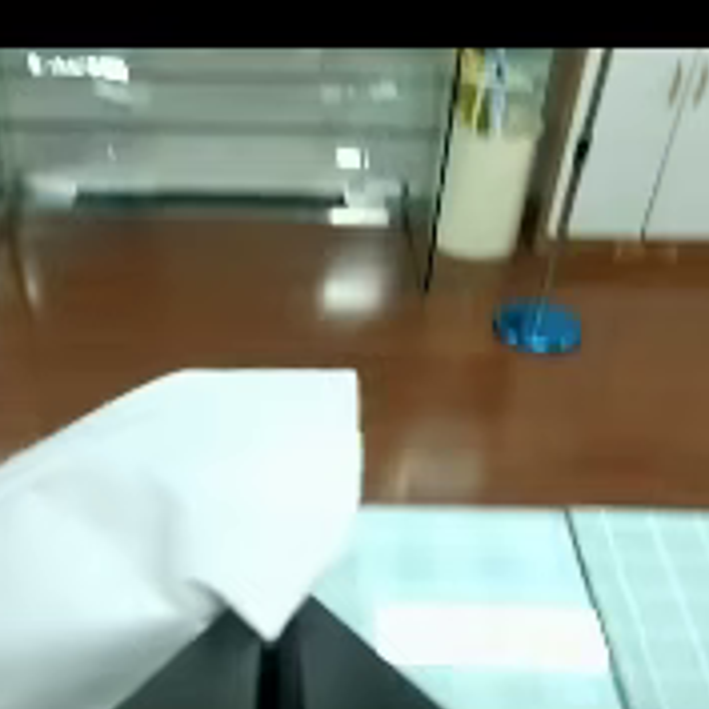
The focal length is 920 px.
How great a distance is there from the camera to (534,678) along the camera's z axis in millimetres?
786

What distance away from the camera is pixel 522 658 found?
80.3 cm

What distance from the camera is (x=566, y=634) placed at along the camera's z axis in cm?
82.9

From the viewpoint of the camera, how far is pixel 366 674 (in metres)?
0.144

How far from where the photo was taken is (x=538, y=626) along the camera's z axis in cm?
83.2

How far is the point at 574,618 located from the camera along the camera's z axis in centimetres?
84.5

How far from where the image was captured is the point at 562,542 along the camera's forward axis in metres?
0.923

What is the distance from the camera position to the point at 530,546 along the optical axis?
3.002 ft

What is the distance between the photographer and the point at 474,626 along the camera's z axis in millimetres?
826
